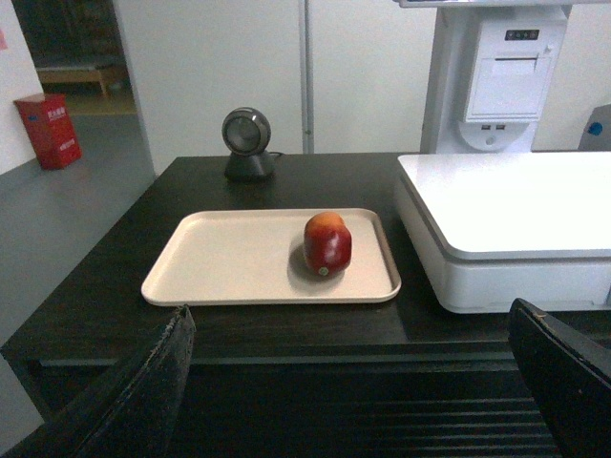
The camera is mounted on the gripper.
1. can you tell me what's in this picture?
a reddish-orange fruit sits on a beige tray on a dark table, with a round grey device on a stand behind it, a big white machine on the right and dark gripper fingers at the bottom corners.
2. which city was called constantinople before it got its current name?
that was istanbul, in turkey.
3. quick check: point (327, 292) or point (590, 145) closer to cam?
Point (327, 292)
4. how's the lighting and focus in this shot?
it's evenly lit and mostly clear, though the image looks a bit soft.
5. So how far away from us is the mango located at (327, 242) in this picture?
Approximately 445 mm
6. What's the z-distance of the tray located at (220, 263) from the camera?
Approximately 504 mm
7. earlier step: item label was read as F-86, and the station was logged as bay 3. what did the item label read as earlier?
F-86
8. how far away is point (133, 392) from the camera in this shot
Approximately 73 mm
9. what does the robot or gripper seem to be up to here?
it looks like it's getting ready to pick up the fruit from the tray.
